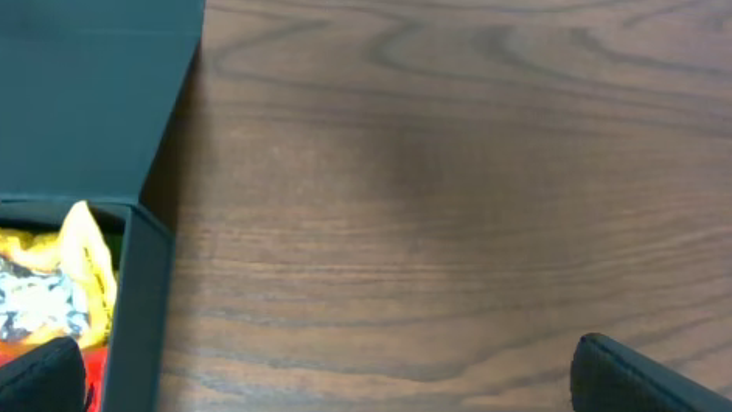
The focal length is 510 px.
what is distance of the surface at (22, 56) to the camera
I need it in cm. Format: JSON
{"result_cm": 34.9}
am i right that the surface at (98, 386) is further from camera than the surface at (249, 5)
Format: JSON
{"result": false}
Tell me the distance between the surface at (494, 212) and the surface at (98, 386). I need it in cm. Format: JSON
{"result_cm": 27.5}
